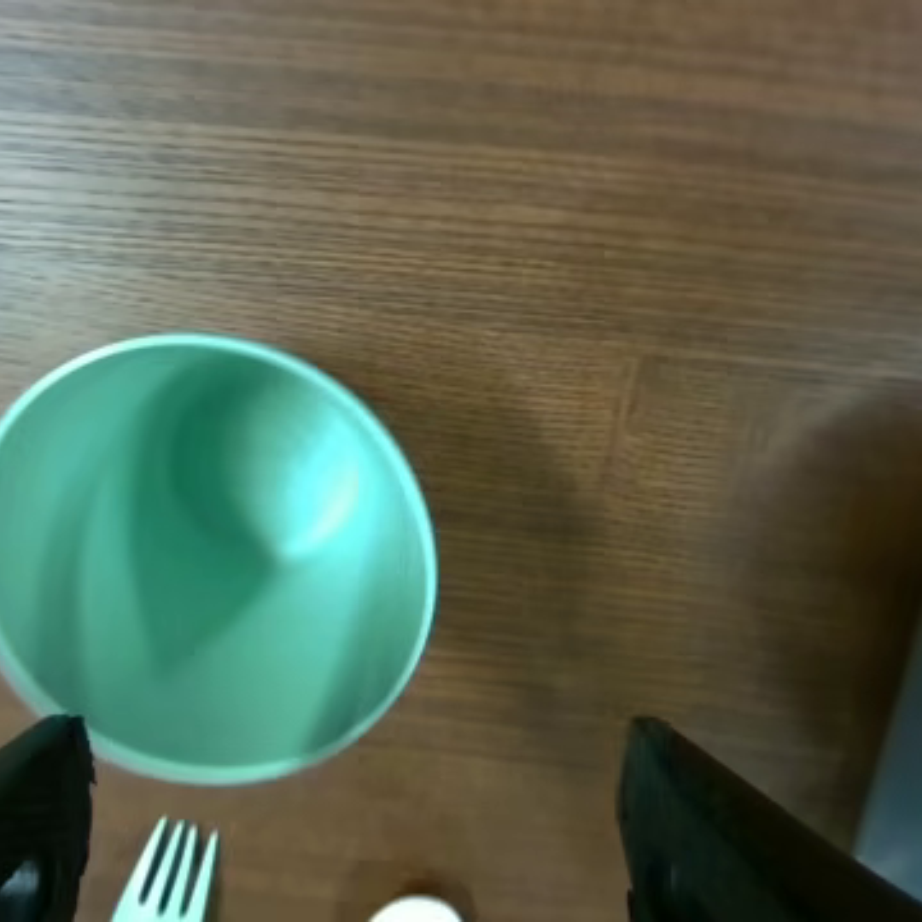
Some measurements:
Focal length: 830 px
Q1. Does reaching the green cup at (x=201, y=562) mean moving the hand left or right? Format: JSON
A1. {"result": "left"}

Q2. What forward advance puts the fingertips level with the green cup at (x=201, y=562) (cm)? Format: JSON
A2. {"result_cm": 10.6}

